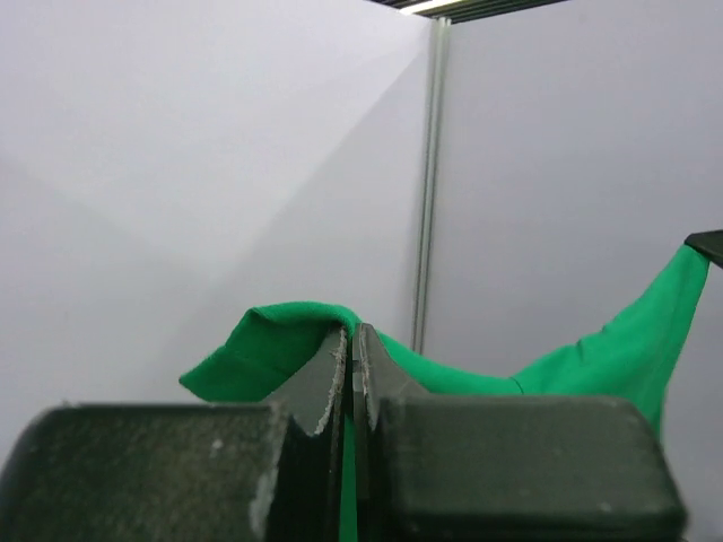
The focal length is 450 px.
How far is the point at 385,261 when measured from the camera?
110.4cm

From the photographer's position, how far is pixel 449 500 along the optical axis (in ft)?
0.10

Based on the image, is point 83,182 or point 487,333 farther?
point 487,333

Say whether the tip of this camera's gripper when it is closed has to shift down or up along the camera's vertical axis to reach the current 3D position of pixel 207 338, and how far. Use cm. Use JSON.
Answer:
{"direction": "down", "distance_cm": 10.5}

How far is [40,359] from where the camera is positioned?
67.1 centimetres

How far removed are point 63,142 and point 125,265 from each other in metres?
0.20

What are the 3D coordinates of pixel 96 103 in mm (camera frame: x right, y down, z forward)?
(-386, -247, 637)

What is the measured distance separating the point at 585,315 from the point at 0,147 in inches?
40.03

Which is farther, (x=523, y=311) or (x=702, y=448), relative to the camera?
(x=523, y=311)

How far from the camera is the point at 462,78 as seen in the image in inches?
40.60

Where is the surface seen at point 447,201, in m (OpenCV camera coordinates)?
(0.214, -0.181, 1.115)

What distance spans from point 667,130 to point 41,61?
96.1 centimetres

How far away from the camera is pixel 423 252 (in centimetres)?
116.7

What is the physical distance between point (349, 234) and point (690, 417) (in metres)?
0.74

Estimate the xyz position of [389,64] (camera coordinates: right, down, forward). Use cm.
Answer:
(5.8, -45.6, 96.5)

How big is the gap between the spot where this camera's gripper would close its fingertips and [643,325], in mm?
377

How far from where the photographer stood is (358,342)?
121 mm

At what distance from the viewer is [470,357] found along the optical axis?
3.736ft

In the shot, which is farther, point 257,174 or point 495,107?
point 495,107

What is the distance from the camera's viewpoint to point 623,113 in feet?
2.60

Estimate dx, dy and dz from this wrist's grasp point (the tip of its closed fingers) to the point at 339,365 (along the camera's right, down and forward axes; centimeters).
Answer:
(-0.2, 0.3, -4.7)

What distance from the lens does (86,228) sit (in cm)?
66.9

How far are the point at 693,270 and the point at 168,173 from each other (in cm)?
73.6

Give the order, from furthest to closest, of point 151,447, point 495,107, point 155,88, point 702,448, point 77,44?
1. point 495,107
2. point 702,448
3. point 155,88
4. point 77,44
5. point 151,447

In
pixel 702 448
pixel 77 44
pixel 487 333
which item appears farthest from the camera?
pixel 487 333

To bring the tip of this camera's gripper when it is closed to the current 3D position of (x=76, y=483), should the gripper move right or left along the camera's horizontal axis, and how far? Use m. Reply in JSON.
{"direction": "left", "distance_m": 0.016}

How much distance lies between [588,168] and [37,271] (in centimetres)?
95.7
